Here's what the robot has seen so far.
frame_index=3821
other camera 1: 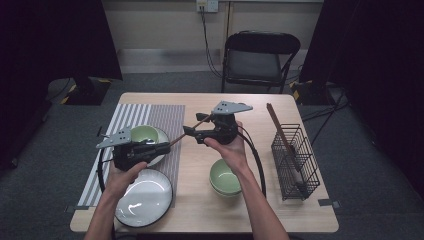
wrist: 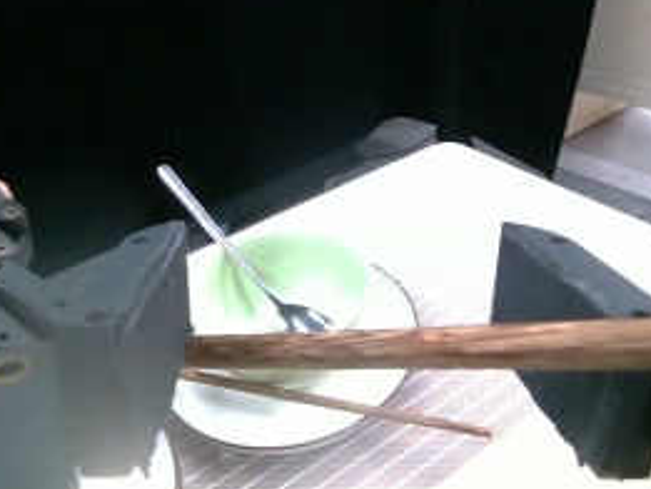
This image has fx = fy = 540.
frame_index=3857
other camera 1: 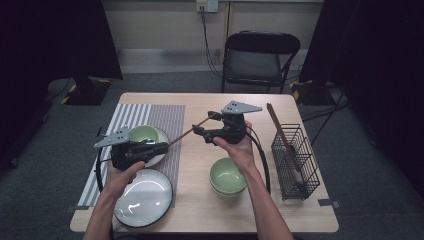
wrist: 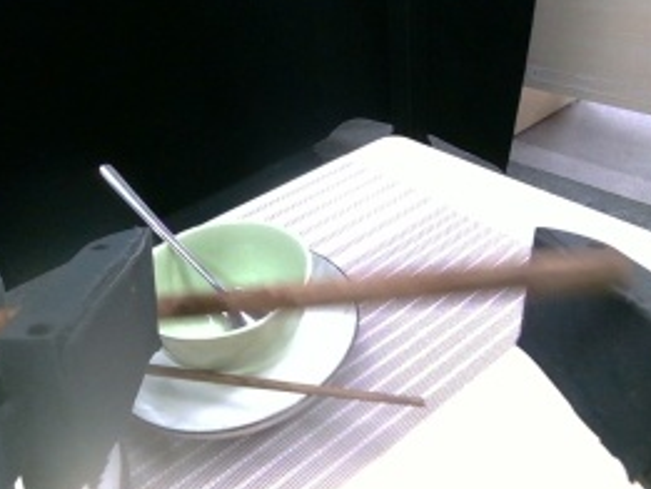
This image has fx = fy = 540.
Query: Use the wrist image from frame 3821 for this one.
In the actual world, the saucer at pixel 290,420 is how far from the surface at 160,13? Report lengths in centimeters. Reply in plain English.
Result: Around 110.4 cm, point to point.
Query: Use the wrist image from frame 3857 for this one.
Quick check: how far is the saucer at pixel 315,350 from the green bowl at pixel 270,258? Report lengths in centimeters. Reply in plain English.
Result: About 7.7 cm.
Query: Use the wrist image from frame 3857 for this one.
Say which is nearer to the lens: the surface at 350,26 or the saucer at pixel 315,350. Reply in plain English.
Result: Should be the saucer at pixel 315,350.
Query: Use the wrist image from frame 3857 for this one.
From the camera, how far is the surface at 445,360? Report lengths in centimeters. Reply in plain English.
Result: The camera is 37.1 cm from the surface at 445,360.
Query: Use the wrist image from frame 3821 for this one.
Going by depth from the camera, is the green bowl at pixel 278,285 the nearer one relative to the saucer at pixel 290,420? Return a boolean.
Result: False
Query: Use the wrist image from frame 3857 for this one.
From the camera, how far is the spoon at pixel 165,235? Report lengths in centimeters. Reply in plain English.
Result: I'd say 38.7 cm.
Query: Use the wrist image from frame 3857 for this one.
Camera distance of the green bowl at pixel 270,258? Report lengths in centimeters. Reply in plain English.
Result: Its depth is about 39.3 cm.
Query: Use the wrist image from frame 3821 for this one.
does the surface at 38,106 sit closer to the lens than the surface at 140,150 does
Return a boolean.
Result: True
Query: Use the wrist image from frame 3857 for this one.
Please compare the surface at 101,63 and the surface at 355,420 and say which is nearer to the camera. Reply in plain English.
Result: Looks like the surface at 355,420.
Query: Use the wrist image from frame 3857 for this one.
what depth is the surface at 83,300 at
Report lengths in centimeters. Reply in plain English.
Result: Close to 6.0 cm.
